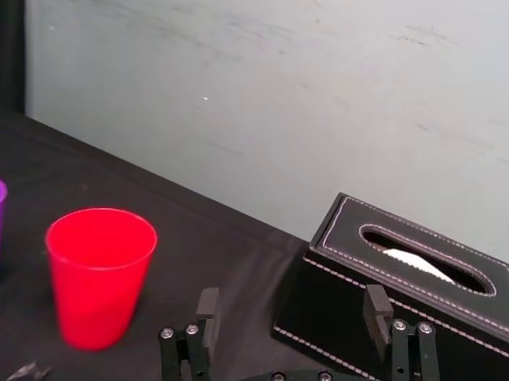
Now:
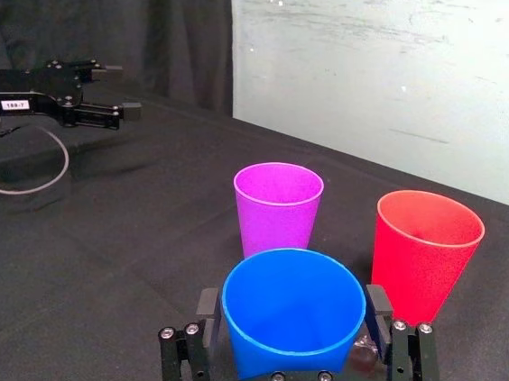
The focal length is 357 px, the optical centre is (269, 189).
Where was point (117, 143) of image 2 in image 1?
out of view
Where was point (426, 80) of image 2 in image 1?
[225, 95]
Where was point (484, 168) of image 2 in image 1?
[269, 181]
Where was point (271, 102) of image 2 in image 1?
[73, 91]
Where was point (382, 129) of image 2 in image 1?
[186, 135]
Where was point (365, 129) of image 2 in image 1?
[171, 133]
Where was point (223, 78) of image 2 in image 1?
[11, 54]
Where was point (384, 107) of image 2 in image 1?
[187, 115]
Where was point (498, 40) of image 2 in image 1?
[281, 70]
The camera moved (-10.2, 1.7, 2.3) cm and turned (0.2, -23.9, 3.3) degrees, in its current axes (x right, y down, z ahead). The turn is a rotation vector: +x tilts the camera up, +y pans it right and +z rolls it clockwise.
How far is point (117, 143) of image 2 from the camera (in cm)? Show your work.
Same point in image 1: out of view, so can't triangulate
Estimated depth ≈ 50.9 cm
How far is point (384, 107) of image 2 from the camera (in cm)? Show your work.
Same point in image 1: (187, 115)
Lens distortion: small
Without the rotation = (187, 115) rotated by (-0.2, 23.9, -3.3) degrees = (334, 117)
Parallax in x = 334 - 384 = -50 px
Pixels from centre = 334 - 269 = 65 px
Depth = (focal length × move right - pixels from centre × move ahead) / parallax = (357 × (-10.2) - 65 × 2.3) / (-50) = (-3641.4 - 149.5) / (-50) = -3790.9 / (-50) = 75.8 cm
